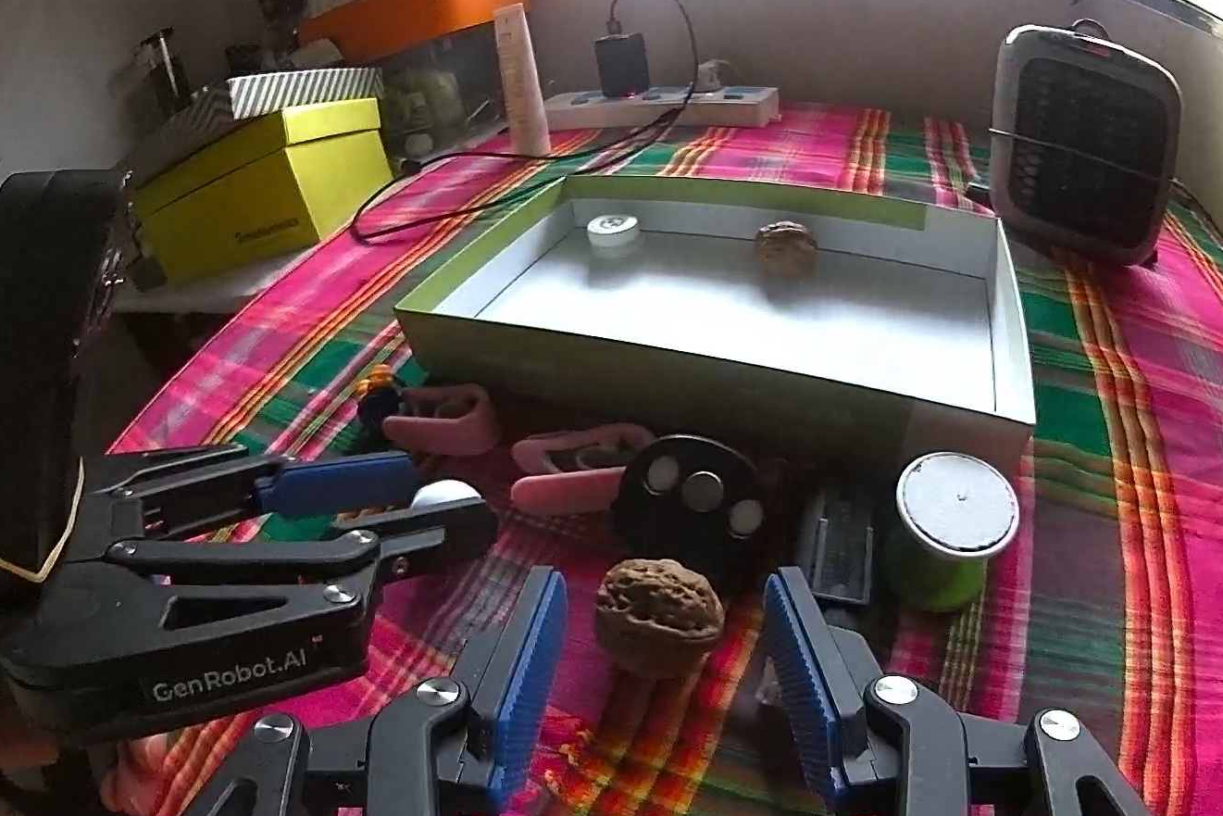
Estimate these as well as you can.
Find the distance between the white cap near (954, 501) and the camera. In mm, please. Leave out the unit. 129
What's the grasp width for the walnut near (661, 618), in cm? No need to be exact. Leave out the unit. 3
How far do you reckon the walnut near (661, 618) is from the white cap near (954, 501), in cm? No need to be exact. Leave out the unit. 8
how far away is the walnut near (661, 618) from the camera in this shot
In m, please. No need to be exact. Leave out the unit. 0.13
